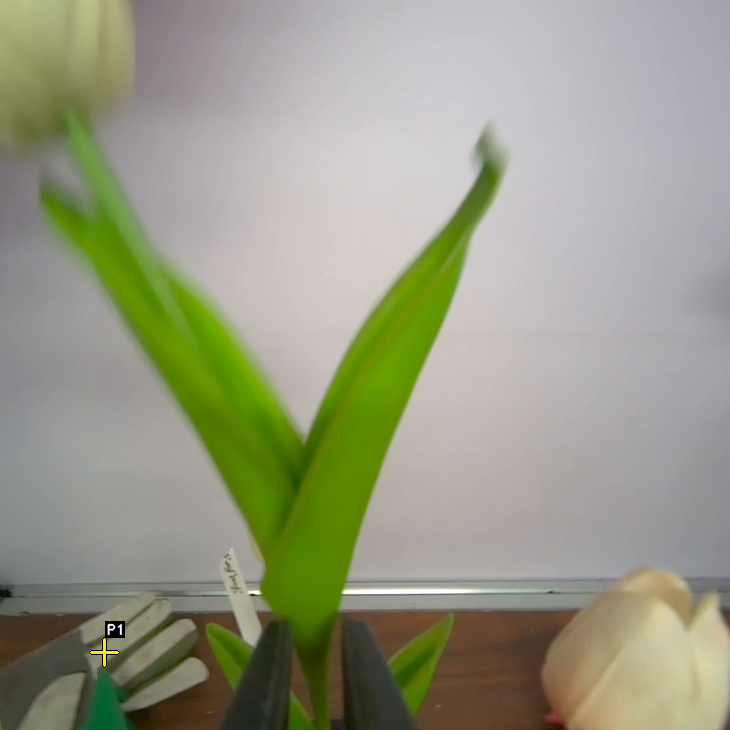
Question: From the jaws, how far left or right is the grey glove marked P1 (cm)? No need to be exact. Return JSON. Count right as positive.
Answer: {"right_cm": -20}

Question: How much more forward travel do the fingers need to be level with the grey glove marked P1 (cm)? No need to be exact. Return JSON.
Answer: {"estimate_cm": 19}

